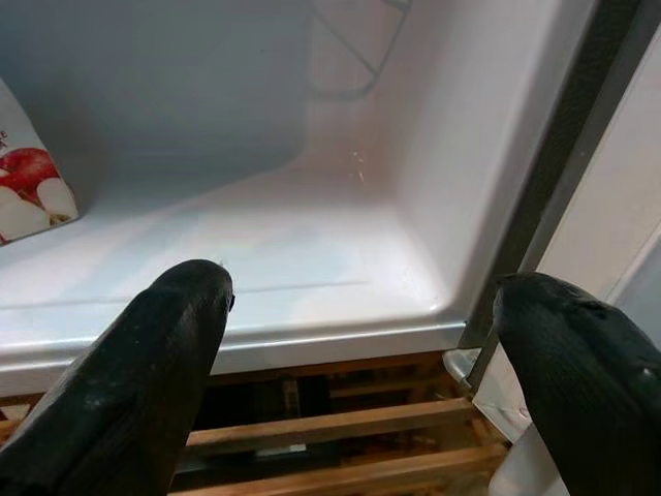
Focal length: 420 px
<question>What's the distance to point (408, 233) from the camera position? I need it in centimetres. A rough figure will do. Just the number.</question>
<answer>28</answer>
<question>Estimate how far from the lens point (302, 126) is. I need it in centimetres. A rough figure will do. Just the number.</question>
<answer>36</answer>
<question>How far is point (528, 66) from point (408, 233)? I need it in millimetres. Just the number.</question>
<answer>136</answer>
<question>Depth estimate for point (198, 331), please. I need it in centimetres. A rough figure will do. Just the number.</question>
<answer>8</answer>
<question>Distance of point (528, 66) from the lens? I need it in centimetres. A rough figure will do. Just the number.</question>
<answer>16</answer>
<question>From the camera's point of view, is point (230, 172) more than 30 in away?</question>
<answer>nope</answer>
